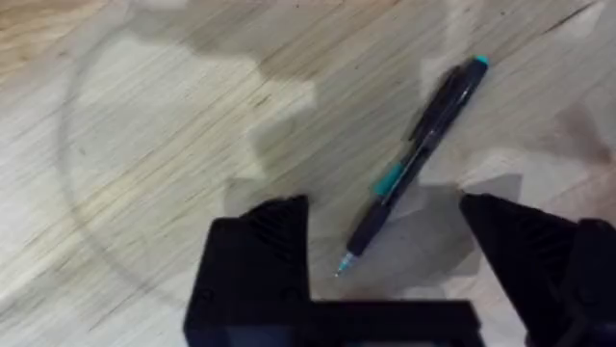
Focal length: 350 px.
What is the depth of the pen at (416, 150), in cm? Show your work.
Actual size: about 14.3 cm
Edge pixels: (338, 268), (479, 56)
Size in pixels = sqrt((479 - 338)^2 + (268 - 56)^2) = 255 px
Distance from the camera = focal length * actual size / size in pixels = 350 * 14.3 / 255 = 19.6 cm
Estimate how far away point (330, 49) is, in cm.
18.8
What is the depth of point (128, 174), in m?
0.198
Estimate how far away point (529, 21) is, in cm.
19.0
